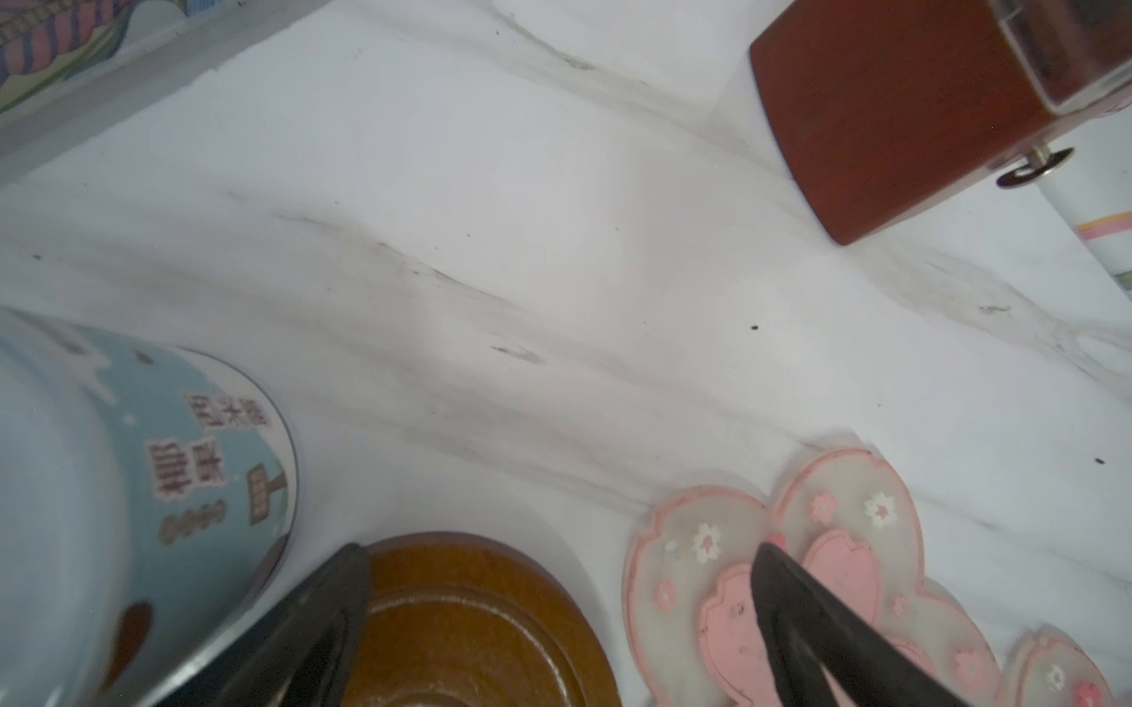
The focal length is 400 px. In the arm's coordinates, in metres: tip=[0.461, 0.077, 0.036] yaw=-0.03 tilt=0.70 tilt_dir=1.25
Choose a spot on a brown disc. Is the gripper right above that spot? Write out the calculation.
Brown disc: at (477, 634)
Spot straight below the gripper: (536, 543)
Error right in the picture ≈ -0.017 m
Error up in the picture ≈ -0.019 m
Picture right, in the arm's axes = (cos(yaw), sin(yaw)) = (cos(-0.03), sin(-0.03)) = (1.000, -0.030)
Picture up, in the arm's axes = (-sin(yaw), cos(yaw)) = (0.030, 1.000)
Move = error right × picture right + error up × picture up = -0.017 × (1.000, -0.030) + (-0.019) × (0.030, 1.000) = (-0.018, -0.018) m
Goal = tip + move = (0.461, 0.077) + (-0.018, -0.018) = (0.443, 0.059) m
Length of the move = √((-0.018)² + (-0.018)²) = 0.025 m
Lined up (within 0.02 m)? 0.025 ≥ 0.02, so no
